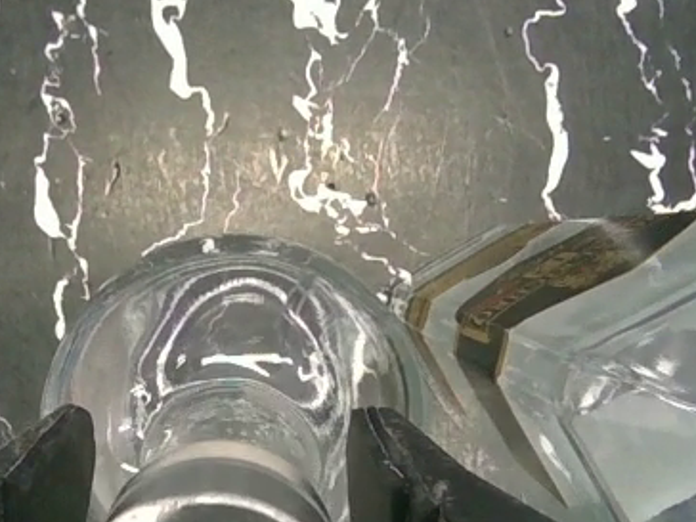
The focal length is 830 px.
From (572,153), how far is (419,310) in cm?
10.8

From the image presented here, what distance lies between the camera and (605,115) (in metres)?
0.336

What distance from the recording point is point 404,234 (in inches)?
12.94

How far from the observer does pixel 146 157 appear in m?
0.316

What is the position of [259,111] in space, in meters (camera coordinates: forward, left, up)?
(0.321, 0.035, 0.057)

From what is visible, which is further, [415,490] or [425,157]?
[425,157]

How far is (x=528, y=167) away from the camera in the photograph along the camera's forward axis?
333 mm

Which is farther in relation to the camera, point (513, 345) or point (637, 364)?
point (513, 345)

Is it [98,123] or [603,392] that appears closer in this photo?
[603,392]

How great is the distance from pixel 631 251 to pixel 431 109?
6.72 inches

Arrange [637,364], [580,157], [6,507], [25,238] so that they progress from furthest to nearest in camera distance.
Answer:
[580,157] → [25,238] → [637,364] → [6,507]

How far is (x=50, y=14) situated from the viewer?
311 millimetres

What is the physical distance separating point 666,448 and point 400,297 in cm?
19.4

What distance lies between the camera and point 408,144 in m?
0.328

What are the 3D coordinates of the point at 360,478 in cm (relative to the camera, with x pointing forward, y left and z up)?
(12.7, -0.2, -3.4)

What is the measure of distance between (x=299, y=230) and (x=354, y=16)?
8.3cm

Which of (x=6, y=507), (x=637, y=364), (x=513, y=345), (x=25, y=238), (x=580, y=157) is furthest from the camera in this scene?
(x=580, y=157)

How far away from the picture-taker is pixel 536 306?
177 millimetres

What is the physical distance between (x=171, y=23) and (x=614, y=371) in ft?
0.760

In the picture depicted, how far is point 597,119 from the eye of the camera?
0.336m

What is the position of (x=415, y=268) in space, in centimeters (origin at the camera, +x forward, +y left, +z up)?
(33.0, -2.6, -0.4)

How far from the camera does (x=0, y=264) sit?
31.1 centimetres

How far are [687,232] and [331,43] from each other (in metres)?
0.192
